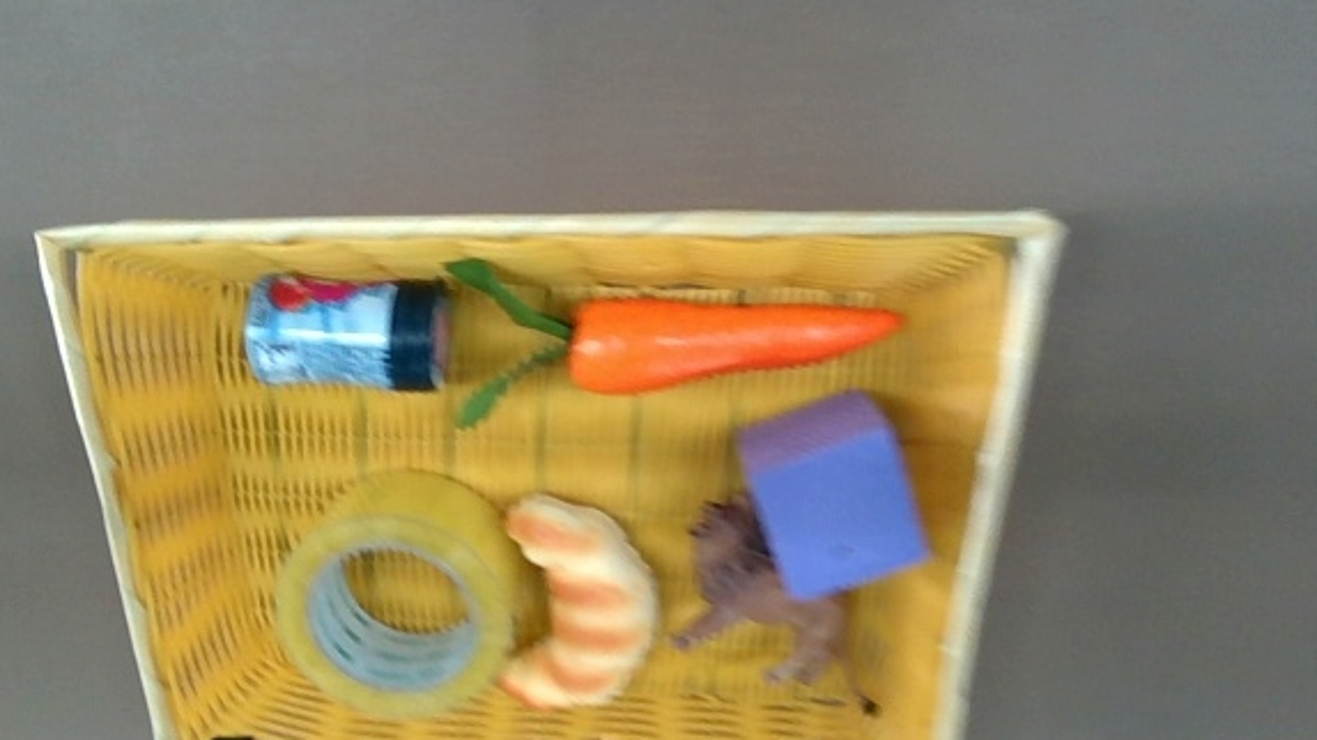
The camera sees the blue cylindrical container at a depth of 36.8 cm.
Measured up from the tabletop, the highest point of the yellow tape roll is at 5.6 cm.
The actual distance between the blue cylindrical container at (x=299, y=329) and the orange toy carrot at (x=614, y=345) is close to 13.1 cm.
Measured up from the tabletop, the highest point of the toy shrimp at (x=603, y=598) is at 4.6 cm.
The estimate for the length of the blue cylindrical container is 8.3 cm.
